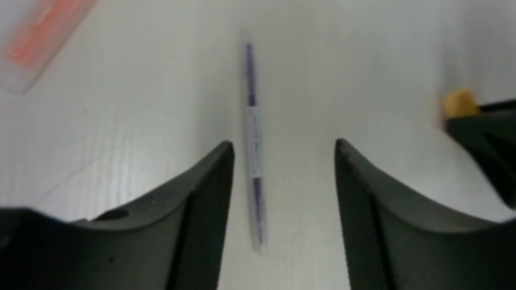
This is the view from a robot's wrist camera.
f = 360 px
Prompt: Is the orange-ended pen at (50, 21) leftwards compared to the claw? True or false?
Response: true

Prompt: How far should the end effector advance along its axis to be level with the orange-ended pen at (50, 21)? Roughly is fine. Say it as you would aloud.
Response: nine centimetres

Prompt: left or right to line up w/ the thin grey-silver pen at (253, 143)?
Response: left

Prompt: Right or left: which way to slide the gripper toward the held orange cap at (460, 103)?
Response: right

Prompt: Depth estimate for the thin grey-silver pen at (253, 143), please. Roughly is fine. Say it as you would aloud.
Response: twenty-five centimetres

